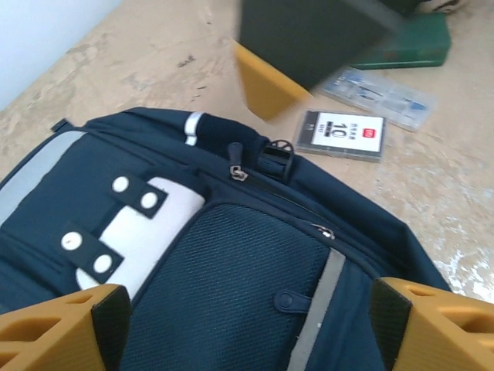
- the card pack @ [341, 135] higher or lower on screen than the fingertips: higher
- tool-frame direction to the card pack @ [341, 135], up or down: down
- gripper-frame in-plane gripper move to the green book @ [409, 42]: 0.19 meters to the right, 0.07 meters up
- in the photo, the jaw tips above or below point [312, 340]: above
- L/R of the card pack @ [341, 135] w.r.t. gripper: right
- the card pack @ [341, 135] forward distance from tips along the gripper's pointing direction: 0.23 meters
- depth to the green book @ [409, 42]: 0.35 meters
